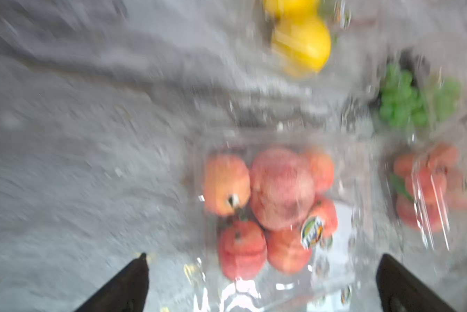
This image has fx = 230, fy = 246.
Does the end effector need a leftward or rightward shift to align with the label near column 312, row 228?
[1] right
[2] left
[1]

Work out how far the label near column 312, row 228 is from the camera's viewpoint.
[1] 200 centimetres
[2] 45 centimetres
[3] 21 centimetres
[4] 95 centimetres
[3]

